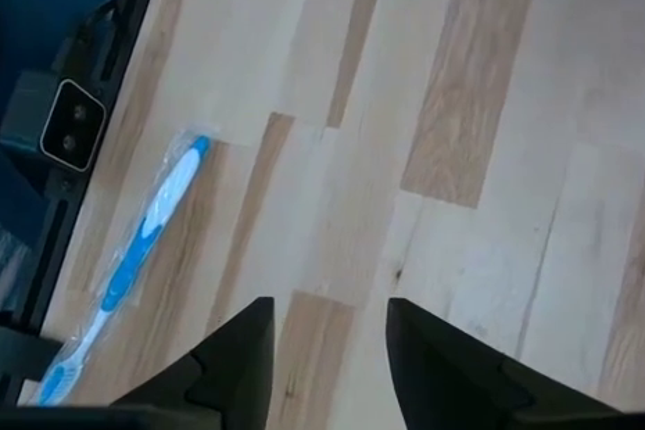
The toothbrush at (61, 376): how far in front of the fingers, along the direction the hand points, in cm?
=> 11.8 cm.
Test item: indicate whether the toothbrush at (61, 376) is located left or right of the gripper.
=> Left.
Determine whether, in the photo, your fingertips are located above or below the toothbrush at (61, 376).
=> Above.
